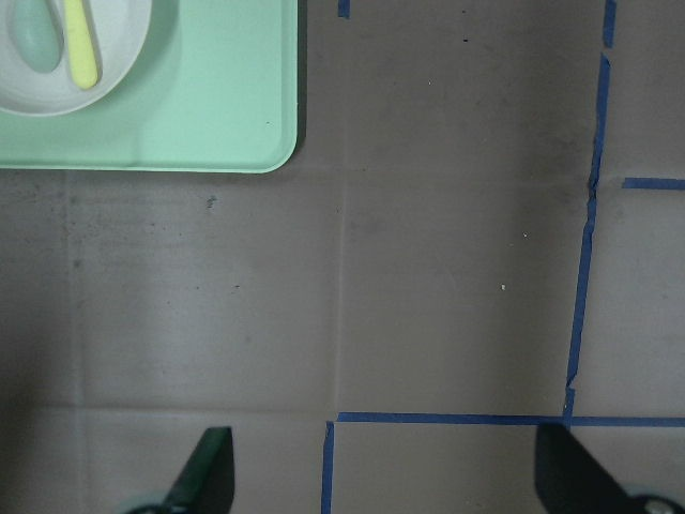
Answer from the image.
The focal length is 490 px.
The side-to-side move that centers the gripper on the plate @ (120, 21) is 20.9 centimeters left.
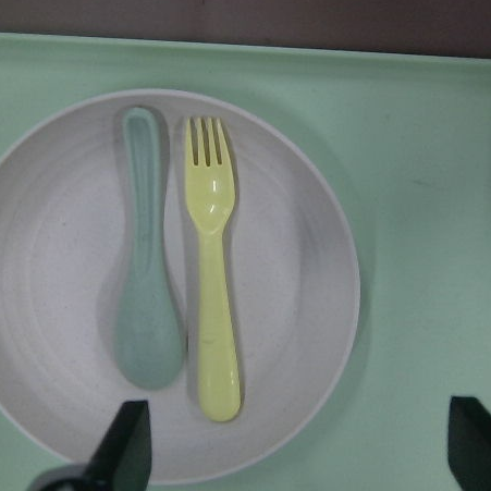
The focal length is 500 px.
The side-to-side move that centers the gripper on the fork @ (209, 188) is 3.8 centimeters left.
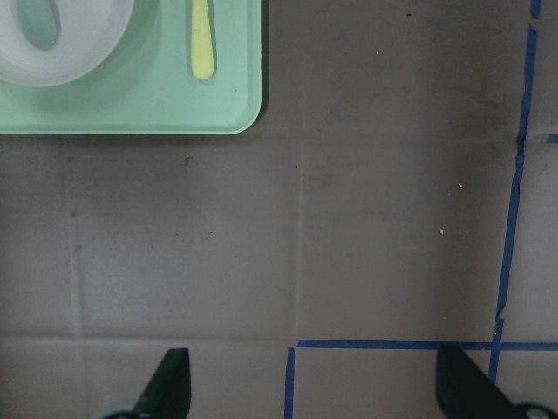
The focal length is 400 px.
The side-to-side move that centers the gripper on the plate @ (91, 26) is 20.4 centimeters left.
